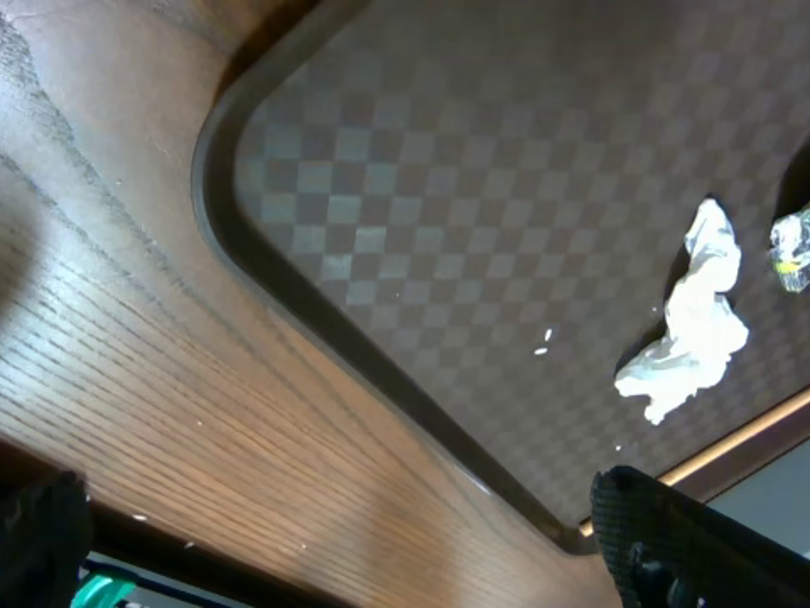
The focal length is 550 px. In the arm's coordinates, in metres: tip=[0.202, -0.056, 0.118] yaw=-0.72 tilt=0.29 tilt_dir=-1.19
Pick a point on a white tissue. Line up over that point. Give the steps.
White tissue: at (679, 365)
Going straight down, the gripper lands at: (243, 208)
Offset right in the picture ≈ 0.219 m
Offset up in the picture ≈ -0.102 m
Picture right, in the arm's axes = (cos(yaw), sin(yaw)) = (cos(-0.72), sin(-0.72)) = (0.752, -0.659)
Picture up, in the arm's axes = (-sin(yaw), cos(yaw)) = (0.659, 0.752)
Move = offset right * picture right + offset up * picture up = 0.219 * (0.752, -0.659) + (-0.102) * (0.659, 0.752) = (0.097, -0.221) m
New position = tip + move = (0.202, -0.056) + (0.097, -0.221) = (0.299, -0.277) m
Distance to move = sqrt(0.097^2 + (-0.221)^2) = 0.241 m
Lined up before the move (within 0.02 m)? 0.241 >= 0.02, so no
